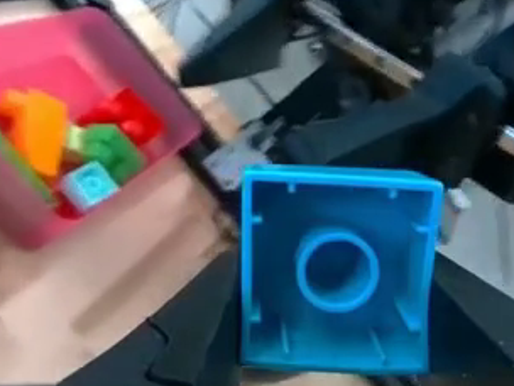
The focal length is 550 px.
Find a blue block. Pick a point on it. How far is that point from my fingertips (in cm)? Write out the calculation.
Where the fingertips would meet: pixel (327, 272), depth ≈ 11.0 cm
Blue block: pixel (339, 270), depth ≈ 10.0 cm
Forward = object depth - fingertip depth = 10.0 - 11.0 = -1.0 cm
Right of the fingertips ≈ 0.1 cm
Down from the fingertips ≈ -0.2 cm
Total distance = √(forward² + right² + down²) = √((-1.0)² + 0.1² + (-0.2)²) = 1.0 cm
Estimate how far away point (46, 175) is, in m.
0.480
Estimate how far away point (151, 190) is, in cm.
61.7
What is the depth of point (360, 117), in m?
0.212
